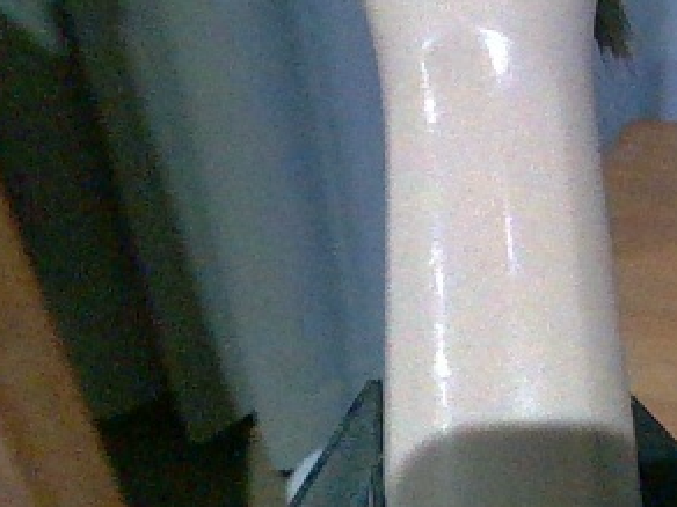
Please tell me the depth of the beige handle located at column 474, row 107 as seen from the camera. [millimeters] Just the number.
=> 89
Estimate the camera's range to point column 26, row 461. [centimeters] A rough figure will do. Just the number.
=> 49
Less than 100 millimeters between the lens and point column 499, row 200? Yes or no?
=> Yes.
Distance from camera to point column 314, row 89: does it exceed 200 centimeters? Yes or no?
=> No.
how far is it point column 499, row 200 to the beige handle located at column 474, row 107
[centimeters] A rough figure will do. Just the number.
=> 1
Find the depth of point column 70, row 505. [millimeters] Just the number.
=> 527
